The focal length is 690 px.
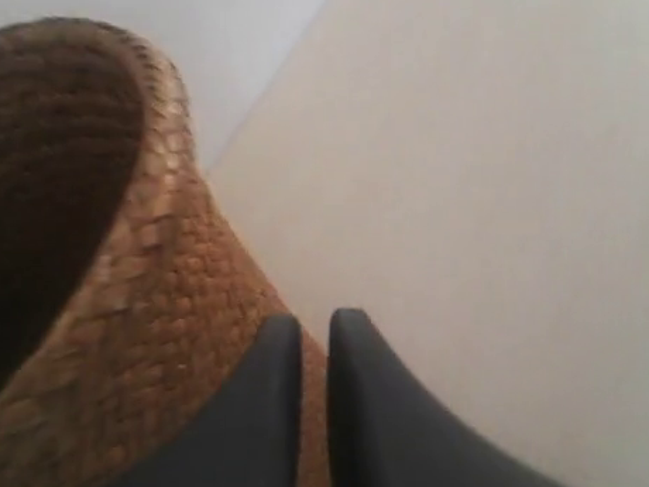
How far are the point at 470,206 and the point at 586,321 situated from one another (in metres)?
0.109

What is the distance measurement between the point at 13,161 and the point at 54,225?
1.67 inches

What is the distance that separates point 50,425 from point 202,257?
0.264 ft

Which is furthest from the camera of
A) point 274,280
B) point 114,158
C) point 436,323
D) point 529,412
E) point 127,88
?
point 274,280

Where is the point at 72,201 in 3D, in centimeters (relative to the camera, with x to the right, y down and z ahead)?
(-13.0, -2.2, 35.7)

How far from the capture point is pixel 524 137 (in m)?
0.472

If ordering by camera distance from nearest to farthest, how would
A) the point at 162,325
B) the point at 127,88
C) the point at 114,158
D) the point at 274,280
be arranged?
the point at 162,325
the point at 127,88
the point at 114,158
the point at 274,280

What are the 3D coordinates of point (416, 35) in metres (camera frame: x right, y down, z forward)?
(0.078, -0.176, 0.581)

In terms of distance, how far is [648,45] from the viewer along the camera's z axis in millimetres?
475

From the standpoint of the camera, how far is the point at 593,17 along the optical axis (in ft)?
1.678

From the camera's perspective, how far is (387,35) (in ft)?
1.961

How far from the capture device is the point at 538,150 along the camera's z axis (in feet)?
1.512

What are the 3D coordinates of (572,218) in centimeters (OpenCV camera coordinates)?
(14.8, -1.6, 42.1)

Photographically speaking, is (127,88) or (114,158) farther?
(114,158)

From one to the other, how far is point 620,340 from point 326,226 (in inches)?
8.10

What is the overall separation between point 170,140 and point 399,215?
0.911ft

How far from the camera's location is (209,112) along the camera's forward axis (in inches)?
21.30

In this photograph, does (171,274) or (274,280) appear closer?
(171,274)

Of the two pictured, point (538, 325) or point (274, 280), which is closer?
point (538, 325)

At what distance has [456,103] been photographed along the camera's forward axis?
51.6 cm

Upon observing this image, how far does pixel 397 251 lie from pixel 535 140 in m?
0.120

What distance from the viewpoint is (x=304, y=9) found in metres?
0.610

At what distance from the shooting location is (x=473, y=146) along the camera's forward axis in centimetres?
48.5
